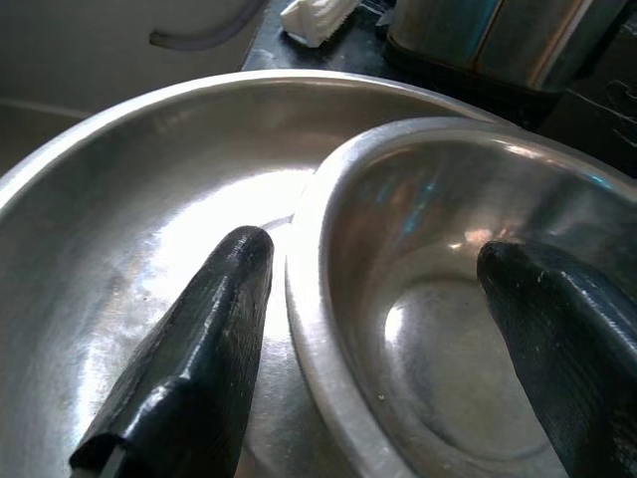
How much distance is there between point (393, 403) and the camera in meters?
0.108

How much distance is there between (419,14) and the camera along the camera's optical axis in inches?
8.45

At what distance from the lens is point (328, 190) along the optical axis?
3.64 inches

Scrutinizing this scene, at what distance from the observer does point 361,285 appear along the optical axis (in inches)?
4.77

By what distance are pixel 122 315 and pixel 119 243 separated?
2.2 cm

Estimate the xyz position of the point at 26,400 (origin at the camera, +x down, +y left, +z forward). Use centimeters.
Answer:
(3.6, 6.4, 8.6)

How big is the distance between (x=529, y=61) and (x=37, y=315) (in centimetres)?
24.1

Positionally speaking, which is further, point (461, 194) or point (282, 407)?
point (461, 194)

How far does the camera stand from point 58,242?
0.104 m

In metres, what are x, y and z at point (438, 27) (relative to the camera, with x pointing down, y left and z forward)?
(-0.111, -0.063, 0.212)

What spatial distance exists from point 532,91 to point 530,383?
0.643 feet

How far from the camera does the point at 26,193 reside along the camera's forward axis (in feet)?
0.321

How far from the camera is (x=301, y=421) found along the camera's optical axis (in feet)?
0.329

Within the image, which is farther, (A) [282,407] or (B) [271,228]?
(B) [271,228]

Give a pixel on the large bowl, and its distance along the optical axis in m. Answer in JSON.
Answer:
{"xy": [148, 199], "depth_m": 0.126}

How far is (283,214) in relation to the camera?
0.142m

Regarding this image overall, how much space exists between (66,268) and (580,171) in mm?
152

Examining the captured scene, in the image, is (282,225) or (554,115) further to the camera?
(554,115)

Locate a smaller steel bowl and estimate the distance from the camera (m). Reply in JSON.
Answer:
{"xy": [447, 329], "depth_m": 0.125}
